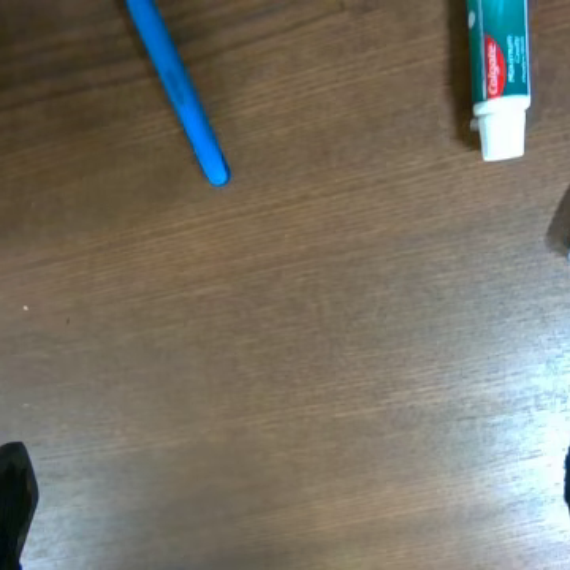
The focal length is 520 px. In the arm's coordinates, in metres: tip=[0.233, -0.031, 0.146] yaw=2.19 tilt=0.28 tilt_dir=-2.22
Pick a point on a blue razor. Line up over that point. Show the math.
Blue razor: pixel (170, 64)
Going straight down, the gripper lands at: (310, 303)
Gap right in the picture ≈ -0.061 m
Gap up in the picture ≈ 0.107 m
Picture right, in the arm's axes = (cos(yaw), sin(yaw)) = (cos(2.19), sin(2.19)) = (-0.580, 0.814)
Picture up, in the arm's axes = (-sin(yaw), cos(yaw)) = (-0.814, -0.580)
Move = gap right × picture right + gap up × picture up = -0.061 × (-0.580, 0.814) + 0.107 × (-0.814, -0.580) = (-0.052, -0.112) m
Goal = tip + move = (0.233, -0.031) + (-0.052, -0.112) = (0.181, -0.143) m
Distance to move = √((-0.052)² + (-0.112)²) = 0.123 m
Lined up before moving (within 0.02 m)? 0.123 ≥ 0.02, so no
